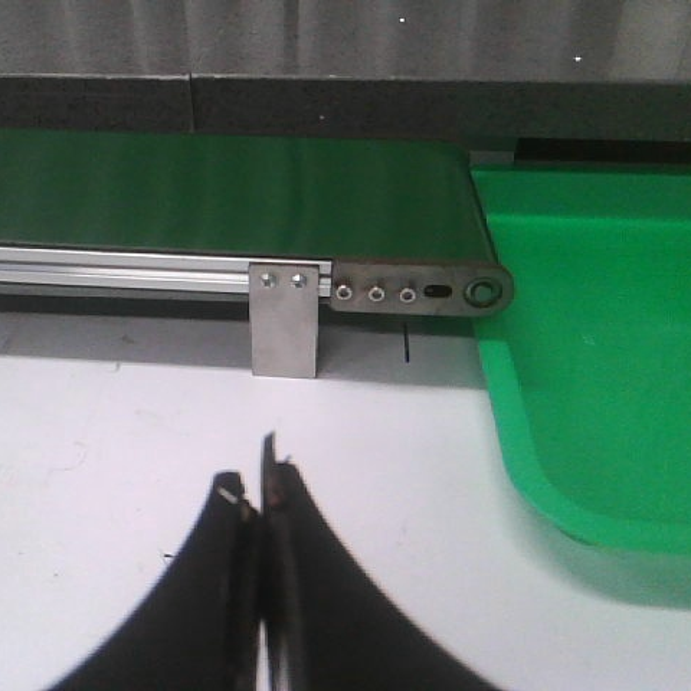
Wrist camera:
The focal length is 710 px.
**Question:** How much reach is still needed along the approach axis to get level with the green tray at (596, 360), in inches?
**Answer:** 9.7 inches

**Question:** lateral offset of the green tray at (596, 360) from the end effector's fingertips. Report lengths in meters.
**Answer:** right: 0.179 meters

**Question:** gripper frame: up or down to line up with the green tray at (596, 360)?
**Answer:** down

